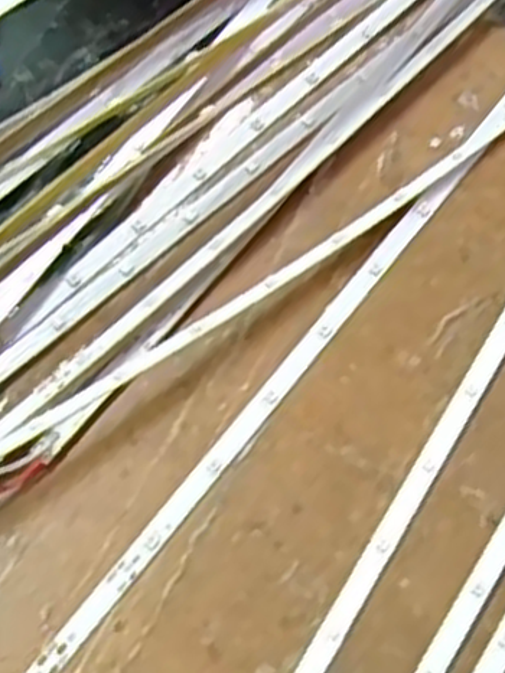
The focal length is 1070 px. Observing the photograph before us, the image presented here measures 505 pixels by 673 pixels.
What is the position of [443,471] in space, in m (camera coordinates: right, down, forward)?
(0.050, 0.036, 0.284)

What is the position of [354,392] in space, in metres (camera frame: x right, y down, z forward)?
(0.028, 0.015, 0.292)

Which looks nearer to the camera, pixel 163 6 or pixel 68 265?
pixel 68 265

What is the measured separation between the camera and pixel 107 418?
0.285m

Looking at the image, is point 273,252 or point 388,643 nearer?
point 388,643

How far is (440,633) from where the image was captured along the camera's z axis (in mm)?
264

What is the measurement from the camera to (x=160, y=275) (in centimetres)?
30.0

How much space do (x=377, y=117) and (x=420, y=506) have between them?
12.6cm

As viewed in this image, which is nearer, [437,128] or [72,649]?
[72,649]

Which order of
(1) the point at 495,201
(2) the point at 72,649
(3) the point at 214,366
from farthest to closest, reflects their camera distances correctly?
(1) the point at 495,201 > (3) the point at 214,366 > (2) the point at 72,649

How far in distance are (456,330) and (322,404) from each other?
0.045 meters

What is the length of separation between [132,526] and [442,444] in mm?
85

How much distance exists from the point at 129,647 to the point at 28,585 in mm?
30

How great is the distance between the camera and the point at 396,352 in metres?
0.298

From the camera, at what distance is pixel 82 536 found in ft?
0.891

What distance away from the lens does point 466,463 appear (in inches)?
11.29

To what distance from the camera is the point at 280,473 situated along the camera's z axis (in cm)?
28.0

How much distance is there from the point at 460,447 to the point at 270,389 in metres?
0.053

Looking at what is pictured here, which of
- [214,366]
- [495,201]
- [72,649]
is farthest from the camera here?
[495,201]

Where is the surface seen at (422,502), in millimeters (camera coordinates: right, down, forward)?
(44, 43, 279)

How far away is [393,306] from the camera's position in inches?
11.97

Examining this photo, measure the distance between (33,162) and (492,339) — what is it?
140 millimetres

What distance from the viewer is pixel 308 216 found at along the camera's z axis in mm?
313
